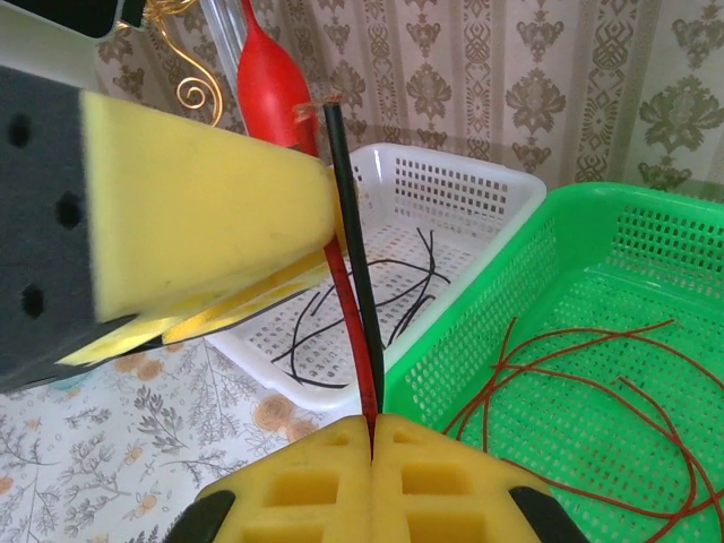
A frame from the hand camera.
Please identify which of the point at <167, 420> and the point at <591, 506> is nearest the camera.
The point at <591, 506>
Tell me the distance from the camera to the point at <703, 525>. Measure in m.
0.298 metres
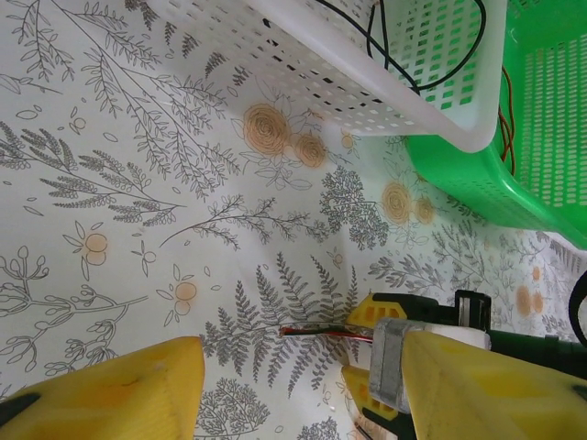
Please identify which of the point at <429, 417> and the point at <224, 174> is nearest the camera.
The point at <429, 417>
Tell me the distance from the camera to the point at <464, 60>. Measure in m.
0.268 metres
